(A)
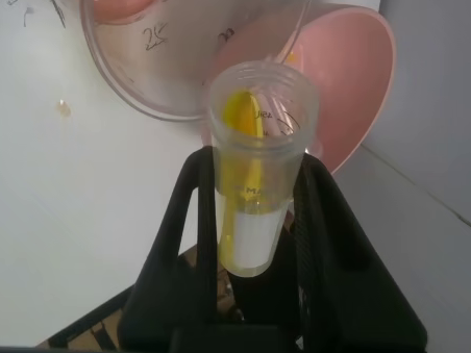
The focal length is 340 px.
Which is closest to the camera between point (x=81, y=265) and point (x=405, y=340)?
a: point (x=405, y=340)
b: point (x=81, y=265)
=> a: point (x=405, y=340)
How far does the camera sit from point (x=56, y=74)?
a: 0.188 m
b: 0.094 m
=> a: 0.188 m
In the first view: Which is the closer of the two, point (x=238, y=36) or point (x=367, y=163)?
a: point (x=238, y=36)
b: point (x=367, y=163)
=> a: point (x=238, y=36)
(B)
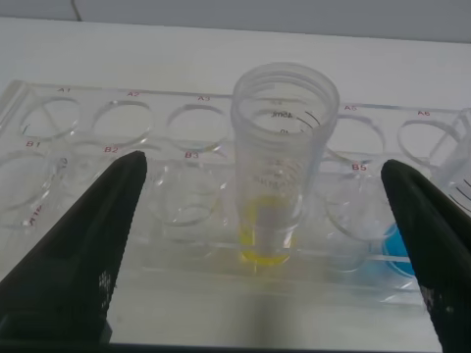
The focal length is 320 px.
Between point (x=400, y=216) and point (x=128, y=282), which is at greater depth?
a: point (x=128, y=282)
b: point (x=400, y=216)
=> a: point (x=128, y=282)
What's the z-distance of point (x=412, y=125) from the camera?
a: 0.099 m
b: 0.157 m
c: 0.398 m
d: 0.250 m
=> d: 0.250 m
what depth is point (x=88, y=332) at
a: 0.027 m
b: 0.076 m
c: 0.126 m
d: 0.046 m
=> b: 0.076 m
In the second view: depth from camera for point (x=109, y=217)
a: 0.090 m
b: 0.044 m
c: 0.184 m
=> a: 0.090 m
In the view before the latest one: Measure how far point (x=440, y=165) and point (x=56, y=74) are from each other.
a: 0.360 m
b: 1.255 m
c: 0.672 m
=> a: 0.360 m
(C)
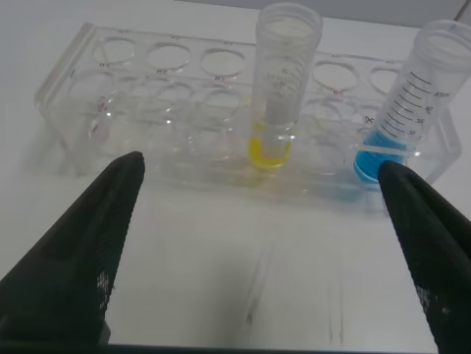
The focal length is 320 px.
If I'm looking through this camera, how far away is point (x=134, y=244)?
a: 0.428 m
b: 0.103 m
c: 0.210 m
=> c: 0.210 m
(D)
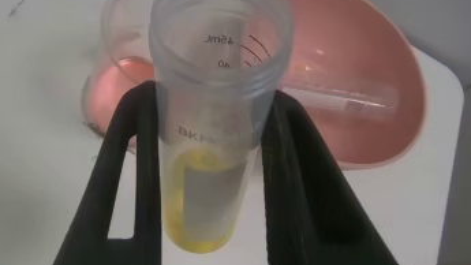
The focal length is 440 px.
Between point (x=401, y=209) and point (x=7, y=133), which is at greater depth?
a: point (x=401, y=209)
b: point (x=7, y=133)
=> a: point (x=401, y=209)
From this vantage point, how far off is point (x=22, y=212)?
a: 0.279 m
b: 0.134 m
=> a: 0.279 m
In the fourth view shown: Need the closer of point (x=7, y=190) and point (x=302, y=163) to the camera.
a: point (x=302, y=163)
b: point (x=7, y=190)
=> a: point (x=302, y=163)
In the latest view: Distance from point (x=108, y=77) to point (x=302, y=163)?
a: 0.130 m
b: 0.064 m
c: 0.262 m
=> c: 0.262 m
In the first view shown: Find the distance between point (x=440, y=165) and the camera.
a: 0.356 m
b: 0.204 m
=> a: 0.356 m
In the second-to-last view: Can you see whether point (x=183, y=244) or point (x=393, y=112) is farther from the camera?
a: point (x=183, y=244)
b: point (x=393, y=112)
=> a: point (x=183, y=244)
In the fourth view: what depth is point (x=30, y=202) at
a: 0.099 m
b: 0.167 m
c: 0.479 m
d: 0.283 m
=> d: 0.283 m
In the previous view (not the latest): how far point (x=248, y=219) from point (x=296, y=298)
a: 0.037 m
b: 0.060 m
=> b: 0.060 m
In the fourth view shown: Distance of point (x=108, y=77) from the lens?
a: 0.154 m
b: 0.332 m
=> b: 0.332 m
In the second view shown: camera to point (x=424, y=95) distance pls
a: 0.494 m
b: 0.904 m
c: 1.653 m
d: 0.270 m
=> d: 0.270 m
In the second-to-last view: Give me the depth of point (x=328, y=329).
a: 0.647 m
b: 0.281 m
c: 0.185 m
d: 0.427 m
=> c: 0.185 m
